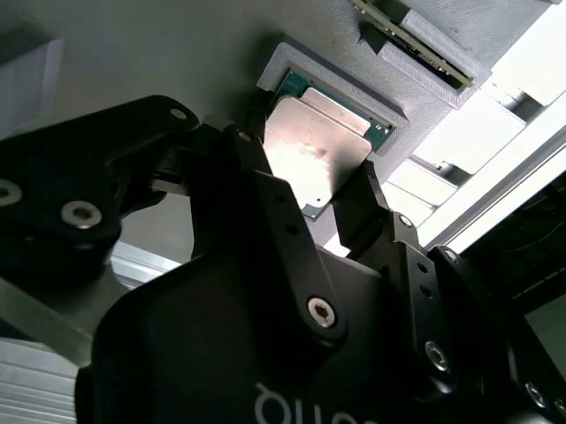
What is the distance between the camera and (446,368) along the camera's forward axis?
7.3 cm

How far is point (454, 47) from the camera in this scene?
9.9 centimetres

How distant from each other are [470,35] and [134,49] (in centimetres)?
12.2

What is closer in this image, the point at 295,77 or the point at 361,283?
the point at 361,283

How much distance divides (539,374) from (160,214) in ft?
0.53

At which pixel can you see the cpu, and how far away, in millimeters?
(314, 151), 144 millimeters

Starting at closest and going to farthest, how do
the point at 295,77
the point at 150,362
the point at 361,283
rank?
the point at 150,362 → the point at 361,283 → the point at 295,77

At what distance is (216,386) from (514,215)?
4.722ft

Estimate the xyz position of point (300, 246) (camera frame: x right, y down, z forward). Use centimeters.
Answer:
(0.4, 0.8, 8.0)

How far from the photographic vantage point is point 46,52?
12.5 centimetres

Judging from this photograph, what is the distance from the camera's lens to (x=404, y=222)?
12.9cm

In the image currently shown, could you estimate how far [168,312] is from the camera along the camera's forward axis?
6.2cm

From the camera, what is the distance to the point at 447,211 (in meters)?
0.19

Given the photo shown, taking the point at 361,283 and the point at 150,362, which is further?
the point at 361,283

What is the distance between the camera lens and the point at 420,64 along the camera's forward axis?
4.22 inches

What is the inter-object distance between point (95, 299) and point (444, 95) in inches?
4.48

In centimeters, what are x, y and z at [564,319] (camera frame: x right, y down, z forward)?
(81.5, 31.3, 99.6)

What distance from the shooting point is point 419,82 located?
0.367 feet
